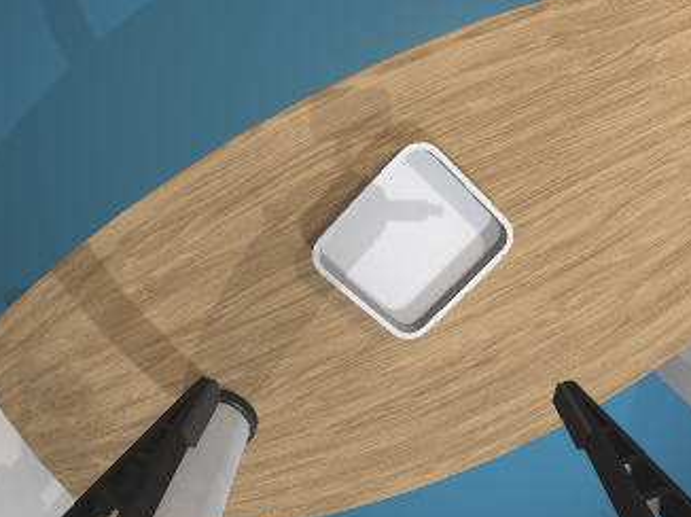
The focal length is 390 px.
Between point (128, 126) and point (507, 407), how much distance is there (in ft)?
3.959

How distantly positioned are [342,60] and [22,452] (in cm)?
123.1

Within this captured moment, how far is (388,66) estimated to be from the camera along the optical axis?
0.362m

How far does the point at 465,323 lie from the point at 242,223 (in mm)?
278

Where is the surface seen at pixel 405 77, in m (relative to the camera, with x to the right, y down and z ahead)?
(0.058, -0.184, 0.364)

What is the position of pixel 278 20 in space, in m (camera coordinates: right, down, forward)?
(-0.200, -0.642, 0.917)

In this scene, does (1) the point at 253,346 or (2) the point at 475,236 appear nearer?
(2) the point at 475,236

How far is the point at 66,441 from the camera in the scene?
568 millimetres

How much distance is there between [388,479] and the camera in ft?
1.713

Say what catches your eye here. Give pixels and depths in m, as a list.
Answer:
- tray [412,240]: 0.410 m

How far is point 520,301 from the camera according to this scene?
1.400ft

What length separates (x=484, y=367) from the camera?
455 mm

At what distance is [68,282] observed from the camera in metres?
0.462

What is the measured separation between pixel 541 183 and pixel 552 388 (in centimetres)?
28.4

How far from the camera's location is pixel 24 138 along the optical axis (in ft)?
3.462

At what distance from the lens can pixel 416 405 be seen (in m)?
0.477
